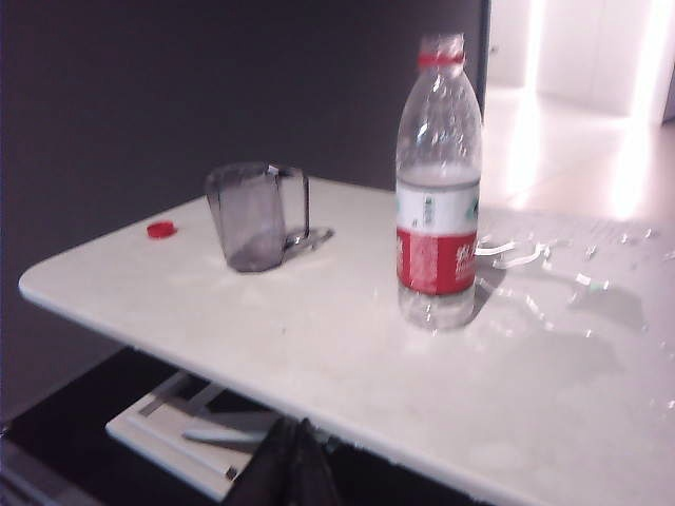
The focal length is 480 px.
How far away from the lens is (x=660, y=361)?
0.357m

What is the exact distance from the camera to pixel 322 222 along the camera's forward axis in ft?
2.117

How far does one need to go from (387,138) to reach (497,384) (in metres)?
1.895

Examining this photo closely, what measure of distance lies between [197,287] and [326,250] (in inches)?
5.97

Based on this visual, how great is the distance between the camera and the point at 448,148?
0.340m

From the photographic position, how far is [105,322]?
0.444 metres

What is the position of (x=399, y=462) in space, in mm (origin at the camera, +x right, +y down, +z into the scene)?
(34, 130, 297)

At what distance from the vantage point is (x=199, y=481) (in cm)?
58.2

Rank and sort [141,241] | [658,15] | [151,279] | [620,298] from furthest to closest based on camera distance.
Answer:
[658,15]
[141,241]
[151,279]
[620,298]

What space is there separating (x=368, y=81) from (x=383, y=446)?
1.824 meters

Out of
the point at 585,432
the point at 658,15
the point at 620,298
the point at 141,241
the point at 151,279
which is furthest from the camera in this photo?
the point at 658,15

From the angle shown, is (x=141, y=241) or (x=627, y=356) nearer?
(x=627, y=356)

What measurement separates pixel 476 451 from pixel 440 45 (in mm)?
266

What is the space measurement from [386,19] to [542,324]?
181.5 centimetres

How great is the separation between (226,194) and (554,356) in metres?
0.324

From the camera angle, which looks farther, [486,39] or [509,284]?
[486,39]

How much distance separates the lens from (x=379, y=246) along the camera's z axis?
0.569m

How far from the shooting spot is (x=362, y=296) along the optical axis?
0.463 m

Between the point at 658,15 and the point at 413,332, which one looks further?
the point at 658,15

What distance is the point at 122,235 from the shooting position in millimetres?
637

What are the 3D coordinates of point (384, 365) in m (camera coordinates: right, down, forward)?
(0.031, 0.087, 0.367)

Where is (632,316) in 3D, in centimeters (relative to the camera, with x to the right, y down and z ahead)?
(24.6, 5.6, 41.1)

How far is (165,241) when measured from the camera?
0.611 meters
